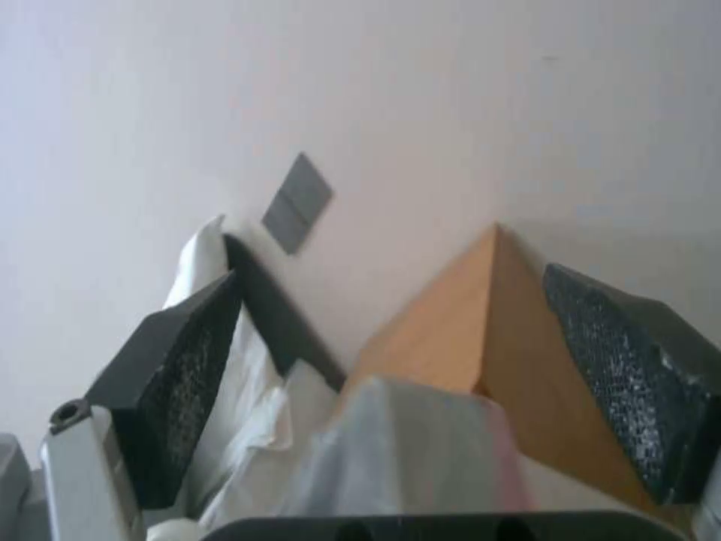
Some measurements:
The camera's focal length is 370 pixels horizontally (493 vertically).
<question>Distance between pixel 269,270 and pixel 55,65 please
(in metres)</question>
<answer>0.643</answer>
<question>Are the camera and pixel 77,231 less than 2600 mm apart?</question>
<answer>Yes.</answer>
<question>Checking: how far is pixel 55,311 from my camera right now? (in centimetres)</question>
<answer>127.6</answer>
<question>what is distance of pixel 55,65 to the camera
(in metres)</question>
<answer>0.880</answer>
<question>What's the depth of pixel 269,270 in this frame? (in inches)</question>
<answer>35.0</answer>
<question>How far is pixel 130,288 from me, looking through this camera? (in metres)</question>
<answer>1.096</answer>
